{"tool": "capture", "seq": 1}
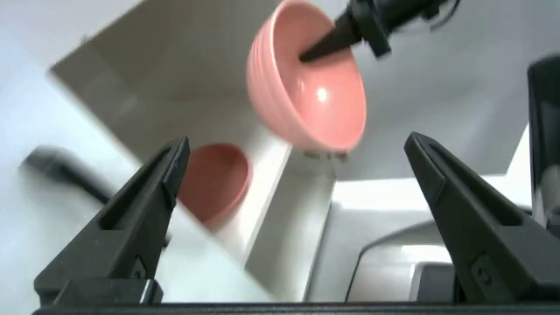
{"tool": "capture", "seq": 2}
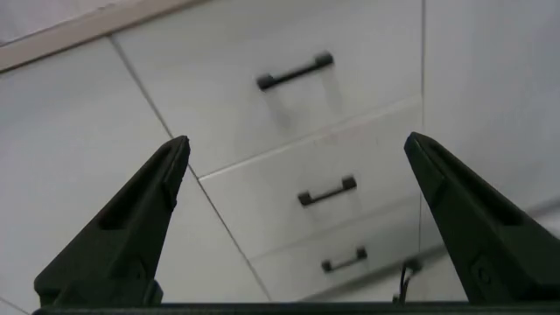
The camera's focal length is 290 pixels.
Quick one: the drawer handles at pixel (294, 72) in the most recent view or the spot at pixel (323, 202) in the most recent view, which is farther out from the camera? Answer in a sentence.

That would be the spot at pixel (323, 202) in the most recent view.

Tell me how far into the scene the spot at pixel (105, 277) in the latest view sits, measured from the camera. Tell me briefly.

Somewhere near 6.5 centimeters.

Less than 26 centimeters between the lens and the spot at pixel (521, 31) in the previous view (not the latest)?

No

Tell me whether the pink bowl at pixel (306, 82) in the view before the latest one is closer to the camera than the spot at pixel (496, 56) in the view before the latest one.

Yes

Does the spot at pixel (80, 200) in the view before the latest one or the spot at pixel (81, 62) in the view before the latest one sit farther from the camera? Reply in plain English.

The spot at pixel (81, 62) in the view before the latest one.

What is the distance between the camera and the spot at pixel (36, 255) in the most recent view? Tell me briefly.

Approximately 43.7 centimeters.

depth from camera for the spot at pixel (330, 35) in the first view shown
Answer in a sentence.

The depth is 32.0 centimeters.

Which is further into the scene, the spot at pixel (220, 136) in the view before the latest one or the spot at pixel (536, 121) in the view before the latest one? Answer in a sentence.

I'd go with the spot at pixel (220, 136) in the view before the latest one.

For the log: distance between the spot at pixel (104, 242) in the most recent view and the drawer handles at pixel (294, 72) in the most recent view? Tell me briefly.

Around 32.4 centimeters.

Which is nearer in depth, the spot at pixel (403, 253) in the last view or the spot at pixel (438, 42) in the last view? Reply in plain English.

The spot at pixel (438, 42) in the last view, I think.

